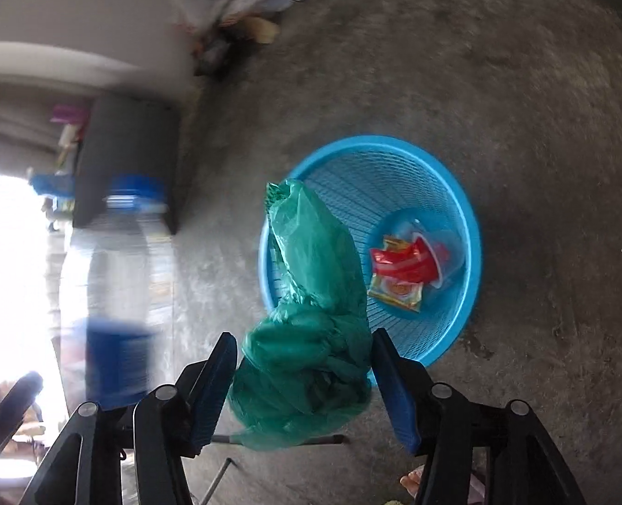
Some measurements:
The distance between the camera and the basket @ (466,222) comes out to 205 mm.
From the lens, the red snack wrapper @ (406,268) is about 410 mm away.
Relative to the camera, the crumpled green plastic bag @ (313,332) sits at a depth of 102 mm.
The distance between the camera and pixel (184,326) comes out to 901 mm.
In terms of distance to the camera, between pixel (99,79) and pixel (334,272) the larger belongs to pixel (99,79).
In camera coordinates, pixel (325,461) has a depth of 518 mm.
